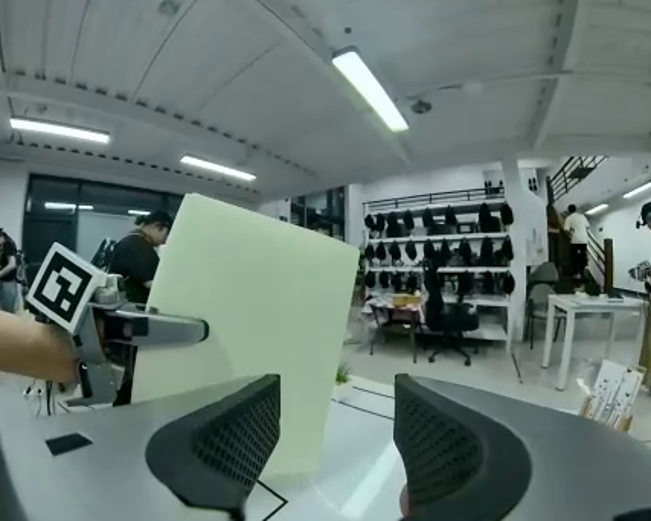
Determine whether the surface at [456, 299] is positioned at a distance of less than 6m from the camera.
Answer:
Yes
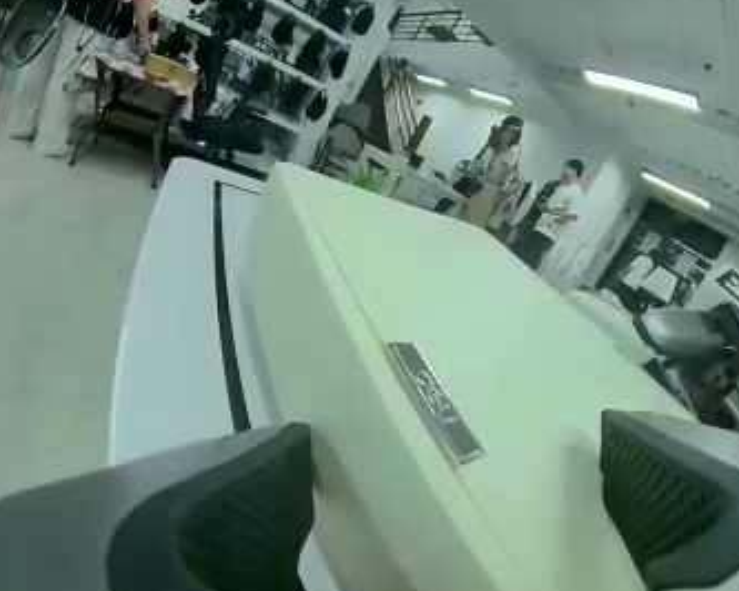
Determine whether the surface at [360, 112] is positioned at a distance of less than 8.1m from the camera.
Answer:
Yes
